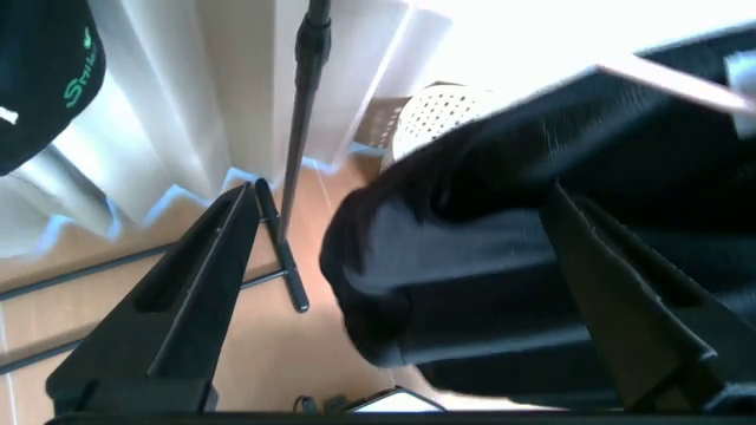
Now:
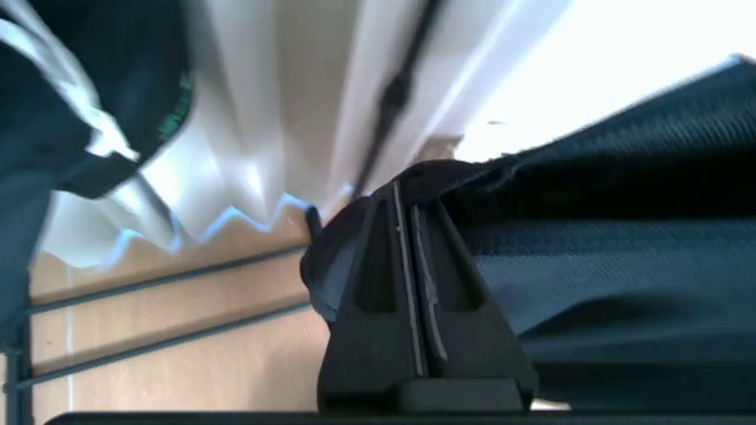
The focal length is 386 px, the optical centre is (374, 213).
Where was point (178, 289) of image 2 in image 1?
[124, 274]
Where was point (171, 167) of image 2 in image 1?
[94, 141]
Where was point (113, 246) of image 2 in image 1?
[43, 233]
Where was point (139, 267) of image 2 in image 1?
[78, 254]
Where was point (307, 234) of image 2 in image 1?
[259, 207]
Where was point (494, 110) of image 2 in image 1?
[436, 68]
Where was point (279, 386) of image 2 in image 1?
[240, 362]
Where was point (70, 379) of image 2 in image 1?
[9, 377]
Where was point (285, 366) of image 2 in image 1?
[244, 342]
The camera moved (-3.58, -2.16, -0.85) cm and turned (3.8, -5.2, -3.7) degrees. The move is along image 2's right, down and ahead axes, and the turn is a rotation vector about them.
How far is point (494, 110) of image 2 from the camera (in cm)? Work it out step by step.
Same point in image 1: (436, 68)
Lens distortion: small
With the camera's turn undone = (436, 68) rotated by (-3.8, 5.2, 3.7) degrees = (479, 99)
Disparity in x = 479 − 494 = -15 px
Pixels from centre = 479 − 374 = 105 px
Depth = (focal length × move right − pixels from centre × move ahead) ÷ disparity = (386 × (-3.58) − 105 × (-0.85)) ÷ (-15) = (-1381.88 − (-89.25)) ÷ (-15) = -1292.63 ÷ (-15) = 86.2 cm
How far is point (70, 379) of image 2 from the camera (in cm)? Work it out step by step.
Same point in image 1: (9, 377)
Lens distortion: small
With the camera's turn undone = (9, 377) rotated by (-3.8, 5.2, 3.7) degrees = (52, 372)
Disparity in x = 52 − 70 = -18 px
Pixels from centre = 52 − 374 = -322 px
Depth = (focal length × move right − pixels from centre × move ahead) ÷ disparity = (386 × (-3.58) − (-322) × (-0.85)) ÷ (-18) = (-1381.88 − 273.7) ÷ (-18) = -1655.58 ÷ (-18) = 92.0 cm
